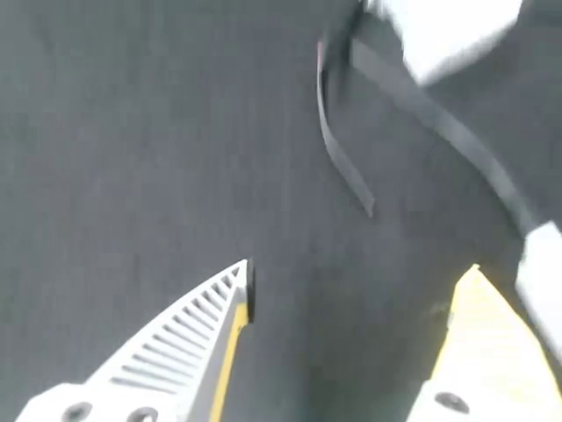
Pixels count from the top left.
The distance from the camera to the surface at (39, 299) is 0.172 m.
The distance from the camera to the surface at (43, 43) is 0.225 m.
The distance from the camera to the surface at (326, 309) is 0.168 m.
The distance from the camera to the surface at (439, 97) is 0.207 m.
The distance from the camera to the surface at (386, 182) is 0.190 m.
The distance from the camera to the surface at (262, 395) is 0.155 m.
